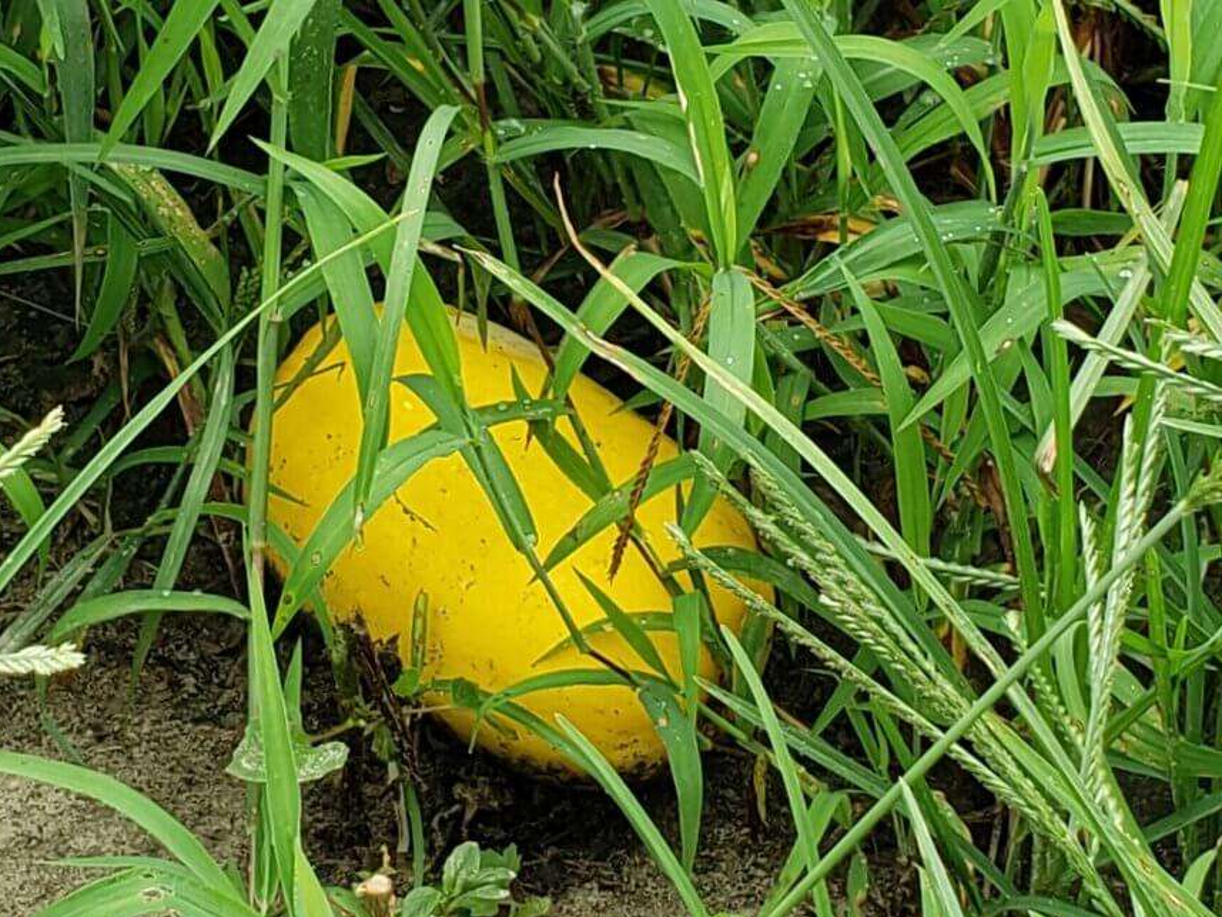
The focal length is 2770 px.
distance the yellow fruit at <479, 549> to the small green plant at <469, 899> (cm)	11.7
